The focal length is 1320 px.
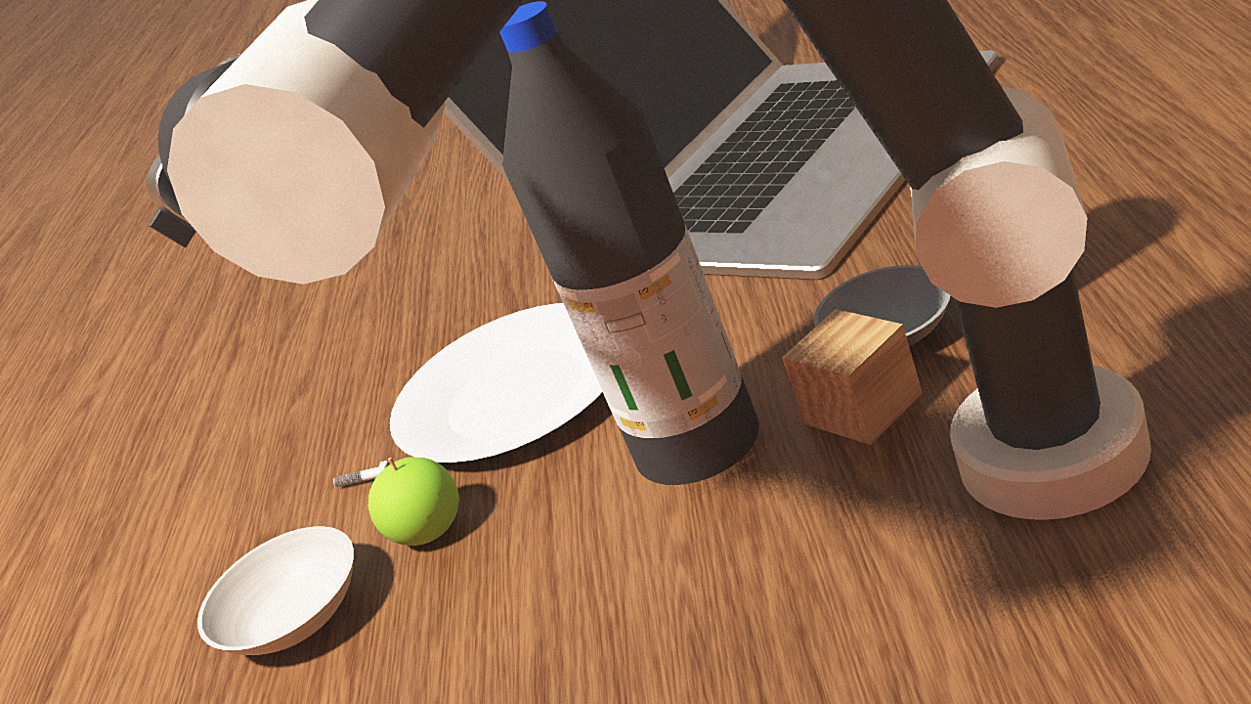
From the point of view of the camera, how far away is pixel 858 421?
81.5 centimetres

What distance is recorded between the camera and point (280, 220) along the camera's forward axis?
0.479m

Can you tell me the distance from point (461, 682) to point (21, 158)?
1.764m

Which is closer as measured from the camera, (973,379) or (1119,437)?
(1119,437)

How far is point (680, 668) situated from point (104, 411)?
2.503 feet

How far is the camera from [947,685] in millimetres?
649

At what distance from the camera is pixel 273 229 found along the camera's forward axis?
1.579 feet

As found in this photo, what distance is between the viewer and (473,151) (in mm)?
1487

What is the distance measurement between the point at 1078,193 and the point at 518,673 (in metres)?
0.404

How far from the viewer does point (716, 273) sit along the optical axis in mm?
1059

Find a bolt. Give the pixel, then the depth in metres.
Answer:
[360, 475], 0.986 metres

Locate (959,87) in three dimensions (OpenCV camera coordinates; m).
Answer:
(0.154, -0.122, 0.609)

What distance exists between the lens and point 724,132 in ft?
4.126

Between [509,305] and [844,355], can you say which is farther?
[509,305]

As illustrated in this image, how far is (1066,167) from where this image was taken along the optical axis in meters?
0.625

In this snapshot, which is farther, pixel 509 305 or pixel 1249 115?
pixel 509 305

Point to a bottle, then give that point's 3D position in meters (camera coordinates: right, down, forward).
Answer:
(622, 259), at (-0.002, -0.054, 0.766)

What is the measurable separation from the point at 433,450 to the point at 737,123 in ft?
1.587

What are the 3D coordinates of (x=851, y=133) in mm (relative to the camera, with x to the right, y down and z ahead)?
(199, -192, 1161)
